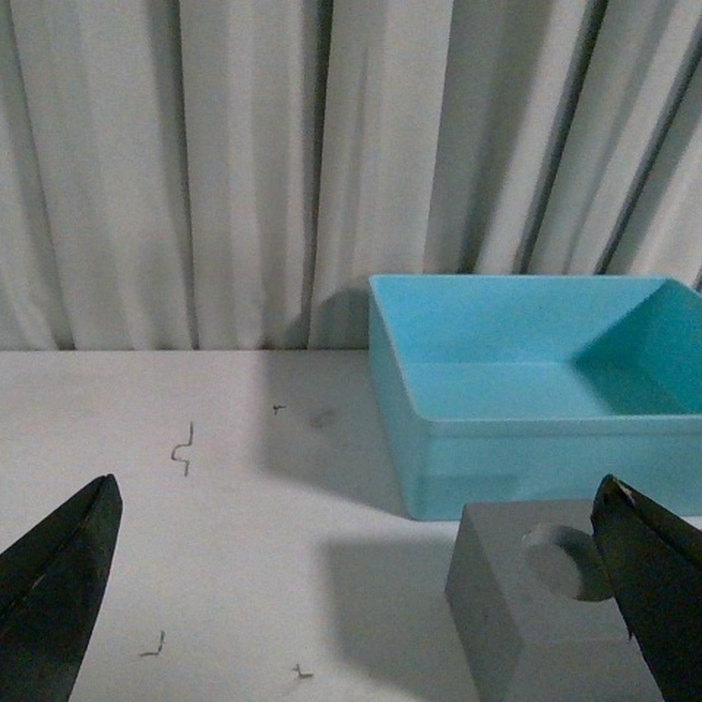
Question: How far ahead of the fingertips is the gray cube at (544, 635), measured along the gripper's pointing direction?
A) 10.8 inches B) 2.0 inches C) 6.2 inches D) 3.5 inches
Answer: D

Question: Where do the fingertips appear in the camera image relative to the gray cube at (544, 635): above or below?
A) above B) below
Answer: A

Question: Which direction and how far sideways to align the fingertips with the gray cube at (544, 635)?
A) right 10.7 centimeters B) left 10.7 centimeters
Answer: A

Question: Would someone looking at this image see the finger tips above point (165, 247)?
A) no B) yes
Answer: A

